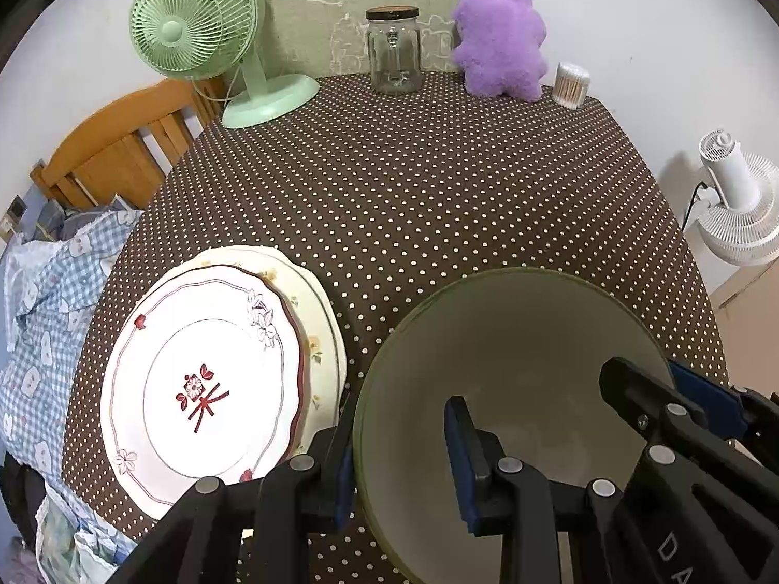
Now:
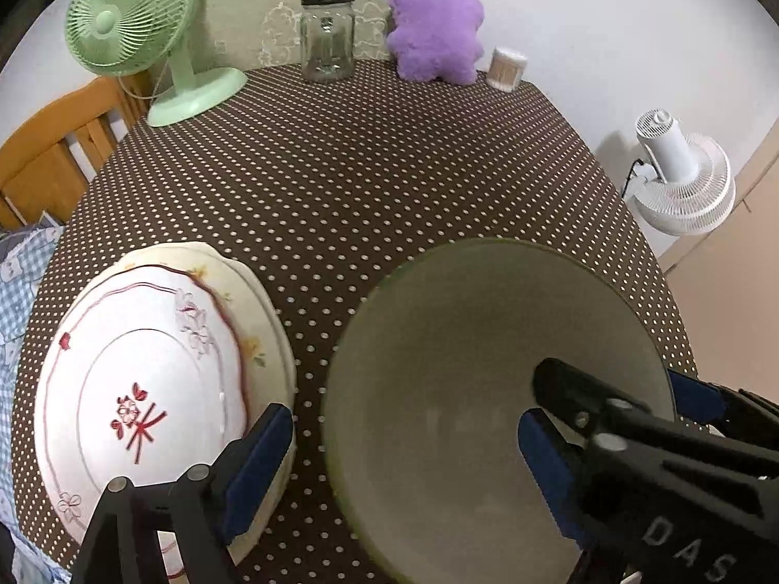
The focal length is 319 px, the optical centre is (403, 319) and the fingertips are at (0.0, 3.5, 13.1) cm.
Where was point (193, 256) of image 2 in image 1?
[265, 259]
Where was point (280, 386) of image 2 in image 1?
[332, 381]
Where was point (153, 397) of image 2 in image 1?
[218, 378]
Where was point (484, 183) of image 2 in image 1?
[541, 205]
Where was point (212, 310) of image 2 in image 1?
[279, 310]
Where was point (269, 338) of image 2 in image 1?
[327, 339]
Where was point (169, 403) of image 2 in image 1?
[233, 384]
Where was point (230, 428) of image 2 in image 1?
[284, 412]
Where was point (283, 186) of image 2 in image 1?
[351, 198]
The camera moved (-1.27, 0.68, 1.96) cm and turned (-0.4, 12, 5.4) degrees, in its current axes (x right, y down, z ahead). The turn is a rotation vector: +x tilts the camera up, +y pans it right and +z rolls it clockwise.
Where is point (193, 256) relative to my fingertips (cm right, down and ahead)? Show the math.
Same point in image 1: (265, 259)
Lens distortion: too large to triangulate
Depth ~ 15.8 cm
Right of the camera ~ -12.5 cm
Down from the camera ~ -3.8 cm
Offset = (right, down, depth) - fingertips = (-12.5, -3.8, 15.8) - (0.0, 3.5, 13.1) = (-12.5, -7.3, 2.7) cm
Between the fingers? no
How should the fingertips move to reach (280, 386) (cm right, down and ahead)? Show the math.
Same point in image 1: (332, 381)
Lens distortion: too large to triangulate
Depth ~ 13.5 cm
Right of the camera ~ -5.6 cm
Down from the camera ~ 3.1 cm
Offset = (right, down, depth) - fingertips = (-5.6, 3.1, 13.5) - (0.0, 3.5, 13.1) = (-5.6, -0.4, 0.4) cm
Between the fingers? no
